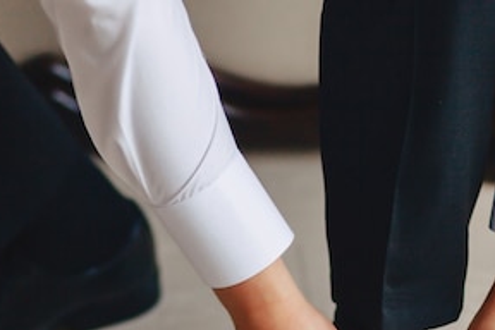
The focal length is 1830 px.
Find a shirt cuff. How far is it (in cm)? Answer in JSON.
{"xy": [227, 227], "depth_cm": 121.3}
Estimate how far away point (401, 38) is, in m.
1.17
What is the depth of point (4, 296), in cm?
153.0
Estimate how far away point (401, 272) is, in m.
1.26
